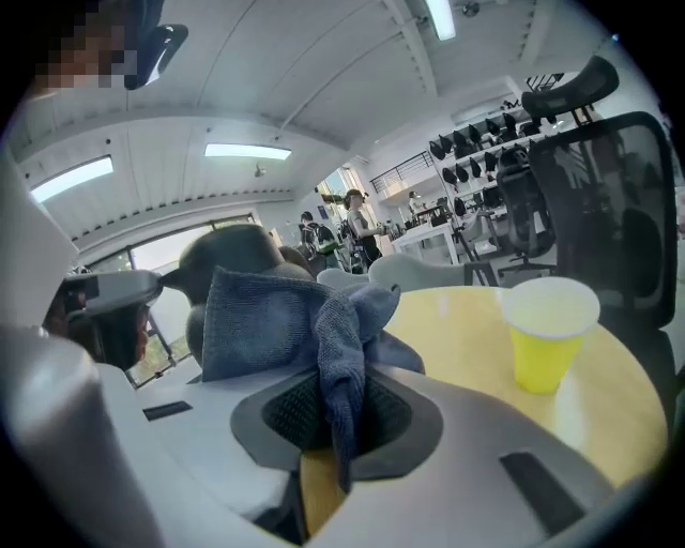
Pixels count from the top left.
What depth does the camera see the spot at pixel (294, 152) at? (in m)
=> I'd say 2.503 metres.
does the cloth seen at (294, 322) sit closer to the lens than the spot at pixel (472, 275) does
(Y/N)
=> Y
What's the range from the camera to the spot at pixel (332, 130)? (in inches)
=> Approximately 88.1 inches.
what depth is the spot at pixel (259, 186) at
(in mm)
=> It's about 3086 millimetres away.
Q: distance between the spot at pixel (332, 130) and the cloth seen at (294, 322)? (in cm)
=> That's roughly 334.4 centimetres.
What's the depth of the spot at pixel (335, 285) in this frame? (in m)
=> That's 1.175 metres.
